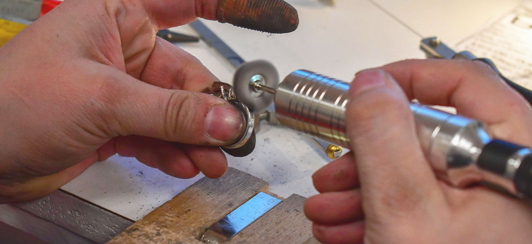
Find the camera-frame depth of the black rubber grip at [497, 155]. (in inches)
approx. 7.9 in
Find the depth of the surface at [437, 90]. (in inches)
approx. 10.4 in
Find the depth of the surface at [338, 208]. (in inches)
approx. 10.1 in
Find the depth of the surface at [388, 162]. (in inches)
approx. 8.4 in
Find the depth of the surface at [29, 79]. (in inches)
approx. 11.0 in
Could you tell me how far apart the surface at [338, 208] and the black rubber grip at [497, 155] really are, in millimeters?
approx. 77 mm
